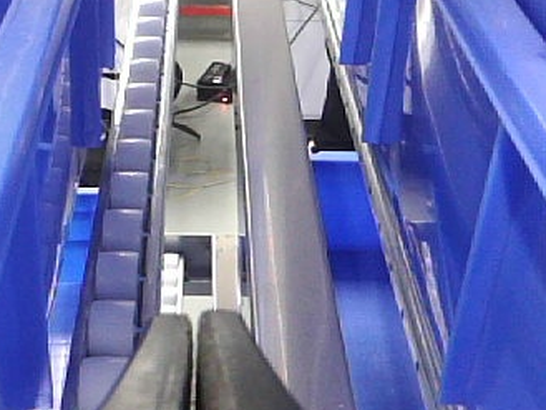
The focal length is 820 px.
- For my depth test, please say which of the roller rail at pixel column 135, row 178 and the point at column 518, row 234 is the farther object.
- the roller rail at pixel column 135, row 178
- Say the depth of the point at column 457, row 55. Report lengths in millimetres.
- 361 mm
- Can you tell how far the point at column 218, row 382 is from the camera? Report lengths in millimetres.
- 96 mm
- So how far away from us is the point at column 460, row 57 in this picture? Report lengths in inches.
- 14.1 in
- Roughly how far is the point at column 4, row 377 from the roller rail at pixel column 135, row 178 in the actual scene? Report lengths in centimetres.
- 26.9 cm
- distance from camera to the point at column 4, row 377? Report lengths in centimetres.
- 23.4 cm
